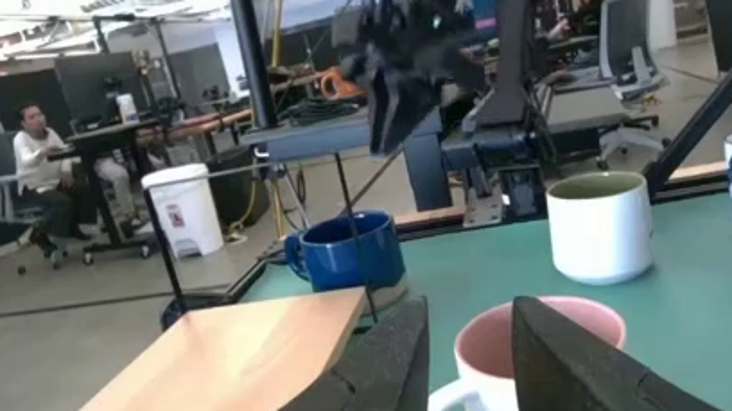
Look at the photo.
Question: To place the white mug at x=598, y=201 at the horizontal centre of the image, should we move it left or right?
Answer: left

Question: When the white mug at x=598, y=201 is moved to the blue mug at x=338, y=266, does it go right or left in the photo?
Answer: left

Question: The white mug at x=598, y=201 won't move. To reach it, does the blue mug at x=338, y=266 go up or down in the image?
Answer: up

